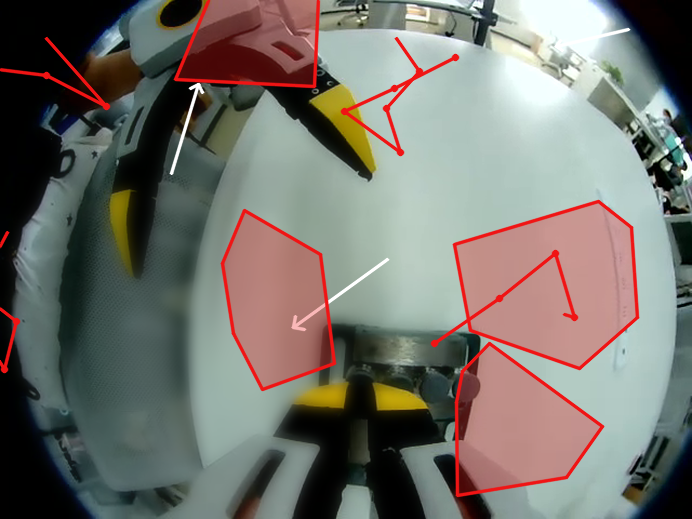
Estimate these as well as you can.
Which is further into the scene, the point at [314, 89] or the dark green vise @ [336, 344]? the dark green vise @ [336, 344]
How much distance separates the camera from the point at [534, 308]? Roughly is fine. about 7 in
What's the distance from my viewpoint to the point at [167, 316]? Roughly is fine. about 8 in
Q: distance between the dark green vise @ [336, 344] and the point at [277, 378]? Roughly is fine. about 3 in
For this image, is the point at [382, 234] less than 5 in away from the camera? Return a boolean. false
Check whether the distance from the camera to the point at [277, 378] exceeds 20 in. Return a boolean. false
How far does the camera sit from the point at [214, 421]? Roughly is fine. about 7 in
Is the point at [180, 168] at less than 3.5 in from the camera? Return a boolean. false
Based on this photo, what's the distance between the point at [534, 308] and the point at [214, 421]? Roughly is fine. about 14 in
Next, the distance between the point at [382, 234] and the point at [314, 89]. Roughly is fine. about 6 in
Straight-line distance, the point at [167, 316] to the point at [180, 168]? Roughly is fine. about 7 in
